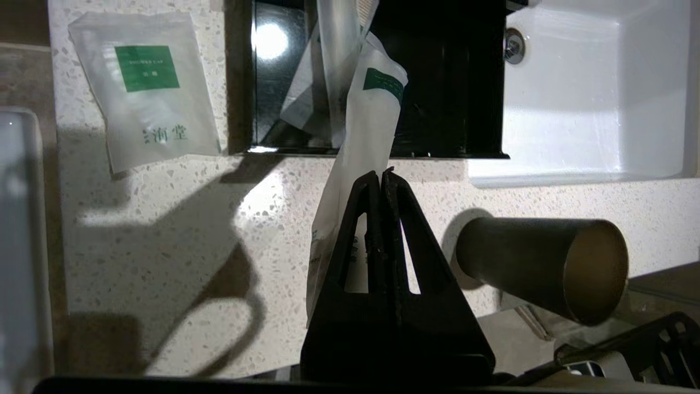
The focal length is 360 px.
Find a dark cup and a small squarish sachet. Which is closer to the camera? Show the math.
Dark cup: pixel (542, 265), depth ≈ 25.7 cm
Small squarish sachet: pixel (145, 87), depth ≈ 21.3 cm
Comparison: 21.3 < 25.7
Closer: small squarish sachet
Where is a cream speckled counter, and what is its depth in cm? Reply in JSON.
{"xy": [181, 258], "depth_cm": 24.1}
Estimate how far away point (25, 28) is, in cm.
40.2
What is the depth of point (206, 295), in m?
0.25
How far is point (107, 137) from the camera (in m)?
0.21
